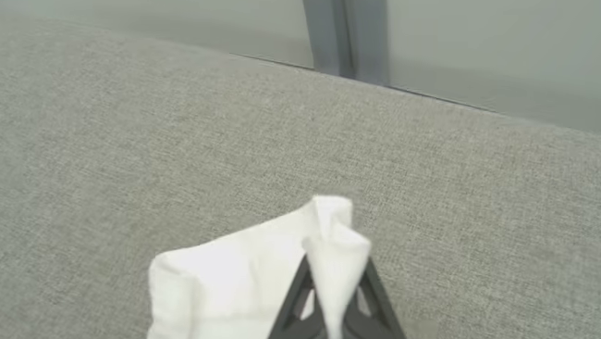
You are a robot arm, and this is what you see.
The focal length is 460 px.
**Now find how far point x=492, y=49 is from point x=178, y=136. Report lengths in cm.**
40.1 cm

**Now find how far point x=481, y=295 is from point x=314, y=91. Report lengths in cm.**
15.1 cm

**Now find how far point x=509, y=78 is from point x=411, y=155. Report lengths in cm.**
37.0 cm

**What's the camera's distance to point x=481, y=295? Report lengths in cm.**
18.2 cm

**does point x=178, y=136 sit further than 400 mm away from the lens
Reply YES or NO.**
NO

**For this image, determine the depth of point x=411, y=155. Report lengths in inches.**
9.3 in

